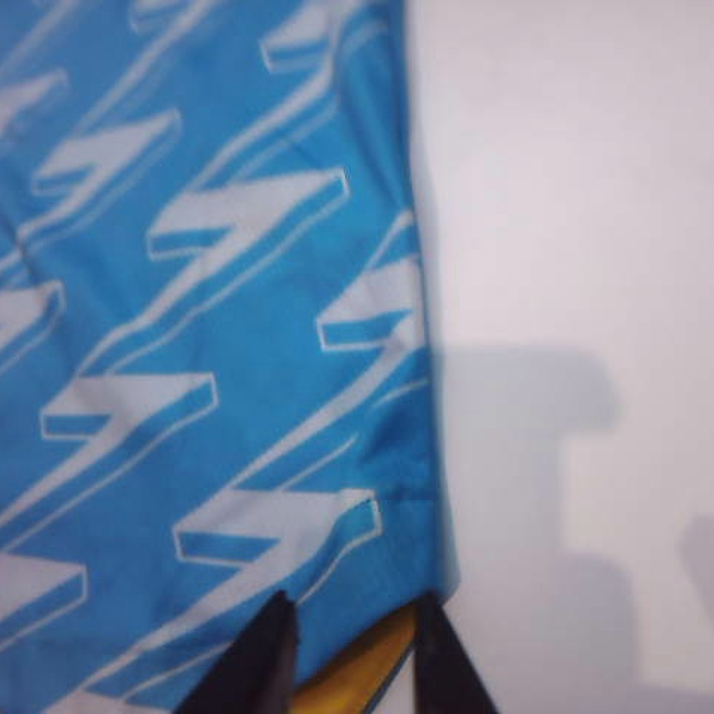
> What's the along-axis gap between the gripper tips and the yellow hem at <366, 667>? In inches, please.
2.5 inches
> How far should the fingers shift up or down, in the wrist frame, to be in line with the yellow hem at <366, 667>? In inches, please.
4.2 inches down
